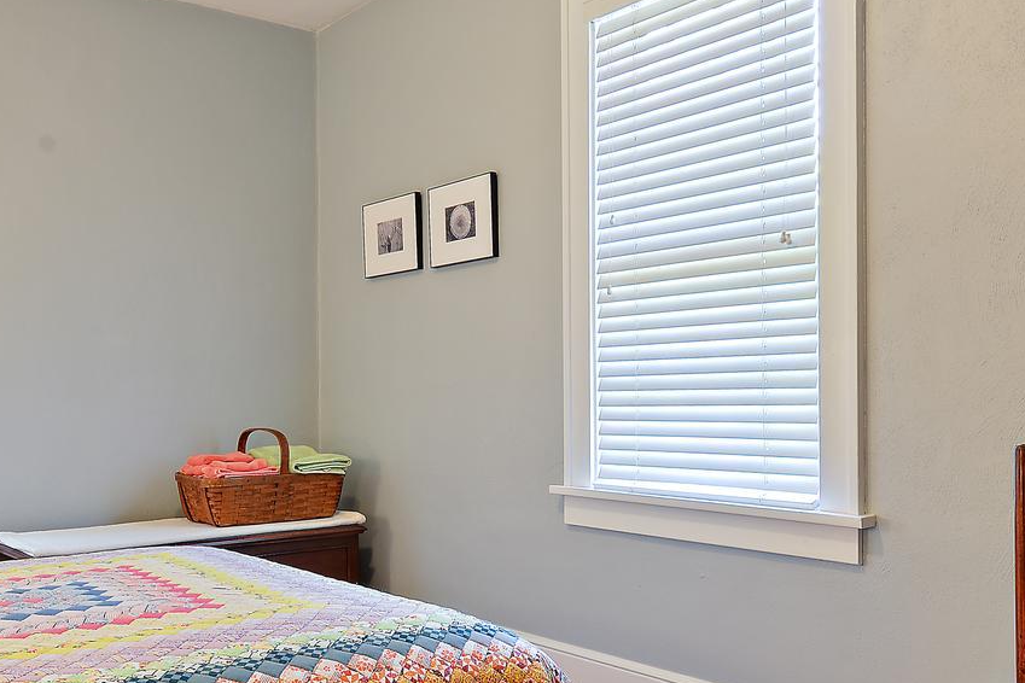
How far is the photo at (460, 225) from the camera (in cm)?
342.6
